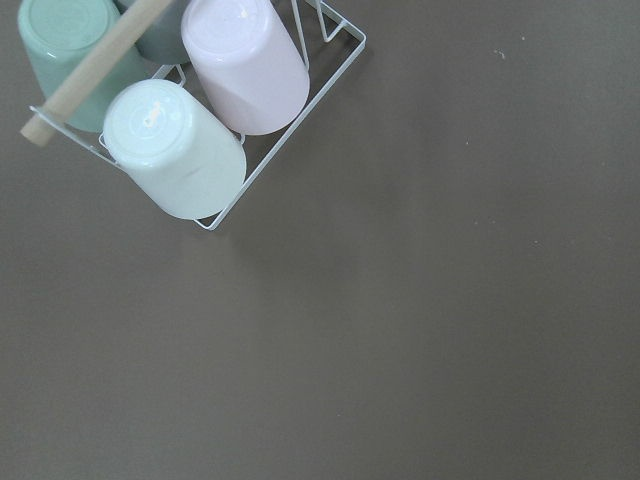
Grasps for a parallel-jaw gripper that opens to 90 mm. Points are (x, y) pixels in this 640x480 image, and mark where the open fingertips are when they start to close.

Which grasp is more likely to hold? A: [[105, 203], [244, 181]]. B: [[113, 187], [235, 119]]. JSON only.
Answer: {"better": "B", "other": "slips"}

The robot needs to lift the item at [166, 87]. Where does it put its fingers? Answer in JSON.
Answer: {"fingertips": [[128, 199], [221, 102]]}

